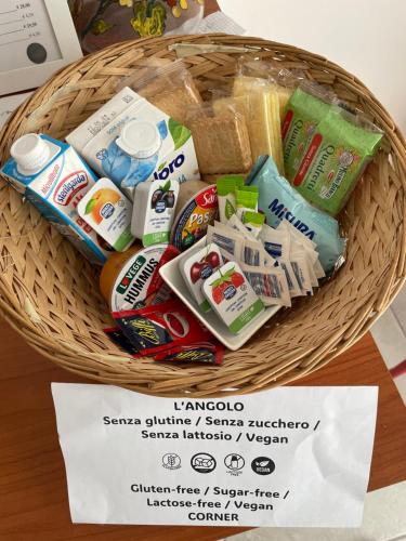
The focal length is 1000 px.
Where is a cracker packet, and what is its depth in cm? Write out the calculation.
Location: (261, 117)
Edge pixels: (249, 77), (282, 173)
Apparent size = sqrt((282 - 249)^2 + (173 - 77)^2) = 102 px
Physical size ≈ 10.2 cm
Distance = focal length * physical size / apparent size = 1000 * 10.2 / 102 = 100.0 cm
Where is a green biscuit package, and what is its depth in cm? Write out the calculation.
Location: (336, 159)
Edge pixels: (314, 203), (356, 117)
Apparent size = sqrt((356 - 314)^2 + (203 - 117)^2) = 96 px
Physical size ≈ 9.5 cm
Distance = focal length * physical size / apparent size = 1000 * 9.5 / 96 = 99.0 cm
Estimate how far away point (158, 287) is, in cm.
97.2
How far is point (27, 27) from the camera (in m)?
1.08
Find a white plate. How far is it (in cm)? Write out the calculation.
Location: (210, 316)
Edge pixels: (164, 265), (249, 338)
Apparent size = sqrt((249 - 164)^2 + (338 - 265)^2) = 112 px
Physical size ≈ 10.7 cm
Distance = focal length * physical size / apparent size = 1000 * 10.7 / 112 = 95.5 cm
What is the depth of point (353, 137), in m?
0.97
